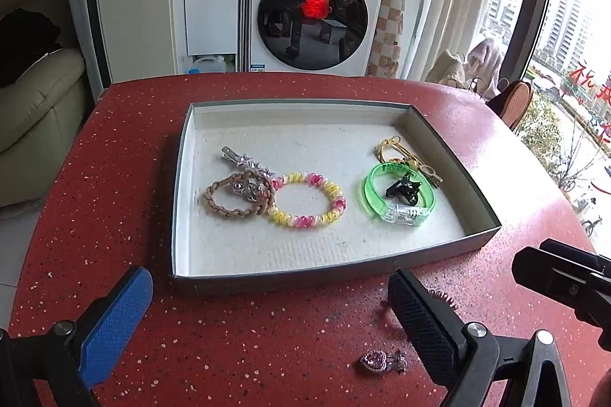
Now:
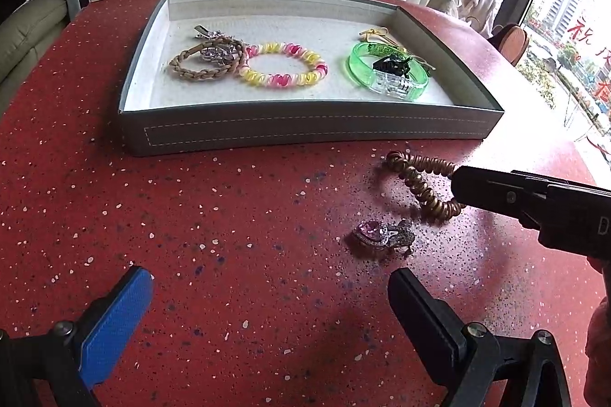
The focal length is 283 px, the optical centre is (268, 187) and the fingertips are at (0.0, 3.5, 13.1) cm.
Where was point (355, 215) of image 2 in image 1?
[362, 346]
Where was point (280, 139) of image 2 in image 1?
[305, 283]
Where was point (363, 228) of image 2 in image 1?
[367, 359]
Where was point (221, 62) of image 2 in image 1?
[250, 197]
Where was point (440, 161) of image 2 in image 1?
[439, 291]
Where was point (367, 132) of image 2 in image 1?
[377, 272]
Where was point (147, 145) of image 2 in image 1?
[195, 293]
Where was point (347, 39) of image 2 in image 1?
[362, 153]
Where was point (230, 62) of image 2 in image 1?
[259, 200]
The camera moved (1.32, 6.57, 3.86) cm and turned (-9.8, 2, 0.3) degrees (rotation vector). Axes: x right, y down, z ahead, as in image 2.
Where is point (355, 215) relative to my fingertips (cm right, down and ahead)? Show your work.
Same point in image 1: (362, 346)
Lens distortion: too large to triangulate
Depth by eye ~ 14.9 cm
Right of the camera ~ 4.7 cm
Down from the camera ~ 1.6 cm
From the fingertips = (right, down, depth) - fingertips = (4.7, 1.6, 14.9) - (0.0, 3.5, 13.1) = (4.7, -1.9, 1.8) cm
Between the fingers? no
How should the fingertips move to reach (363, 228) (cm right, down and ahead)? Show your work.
Same point in image 1: (367, 359)
Lens distortion: too large to triangulate
Depth by eye ~ 13.6 cm
Right of the camera ~ 4.8 cm
Down from the camera ~ 2.1 cm
From the fingertips = (right, down, depth) - fingertips = (4.8, 2.1, 13.6) - (0.0, 3.5, 13.1) = (4.8, -1.4, 0.5) cm
Between the fingers? maybe
